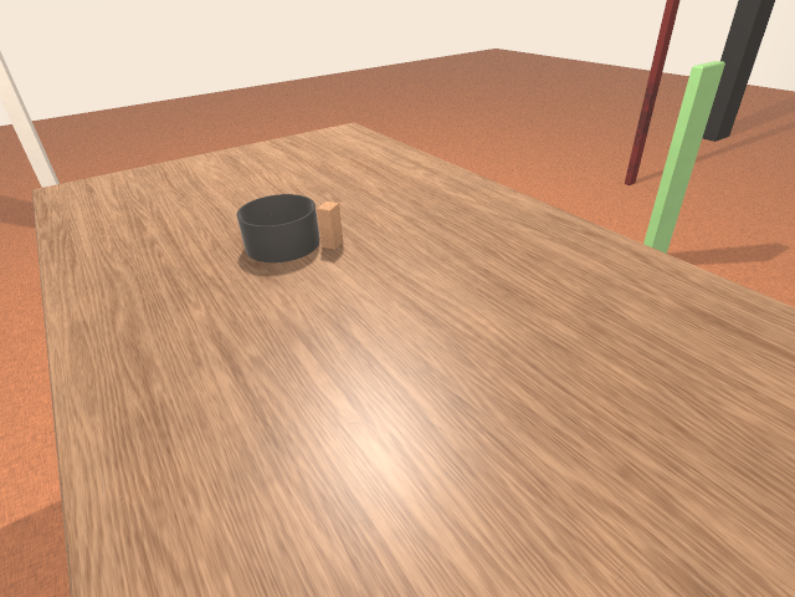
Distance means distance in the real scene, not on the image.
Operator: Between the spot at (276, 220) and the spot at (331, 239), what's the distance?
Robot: roughly 11 cm
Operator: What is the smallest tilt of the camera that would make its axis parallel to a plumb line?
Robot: roughly 56 deg
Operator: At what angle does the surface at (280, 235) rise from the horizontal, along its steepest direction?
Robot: roughly 90 deg
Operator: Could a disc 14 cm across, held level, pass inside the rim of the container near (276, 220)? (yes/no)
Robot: no
